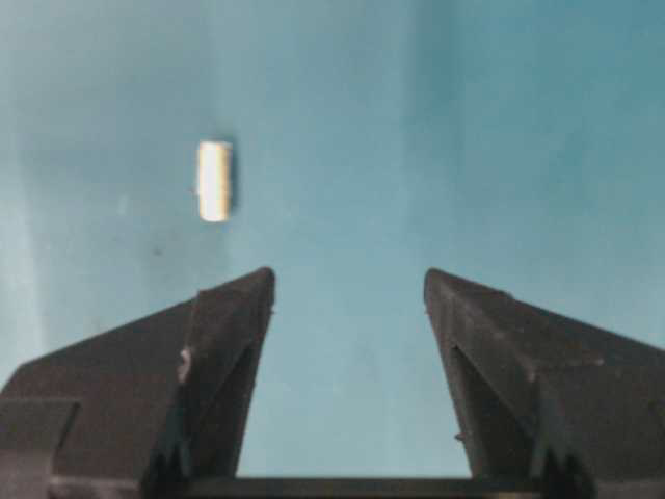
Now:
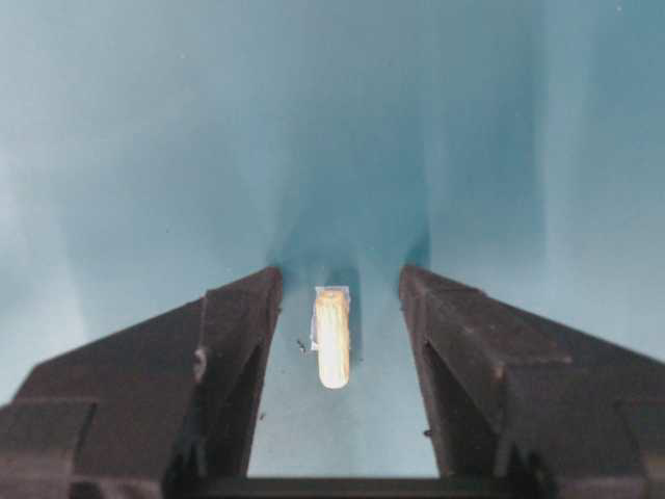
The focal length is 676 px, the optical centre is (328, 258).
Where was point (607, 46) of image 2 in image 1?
out of view
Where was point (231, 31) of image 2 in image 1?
out of view
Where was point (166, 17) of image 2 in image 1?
out of view
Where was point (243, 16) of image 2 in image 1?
out of view
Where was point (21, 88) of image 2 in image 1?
out of view
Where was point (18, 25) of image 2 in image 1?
out of view
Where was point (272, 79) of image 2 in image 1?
out of view
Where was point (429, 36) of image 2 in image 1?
out of view
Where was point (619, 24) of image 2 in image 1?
out of view
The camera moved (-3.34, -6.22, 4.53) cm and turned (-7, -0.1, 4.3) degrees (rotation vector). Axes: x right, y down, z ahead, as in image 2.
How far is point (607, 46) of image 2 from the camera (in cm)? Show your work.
Match in image 1: out of view, so can't triangulate
Depth by eye ~ 15.0 cm
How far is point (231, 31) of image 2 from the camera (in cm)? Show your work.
Match in image 1: out of view, so can't triangulate
Depth by eye ~ 14.8 cm
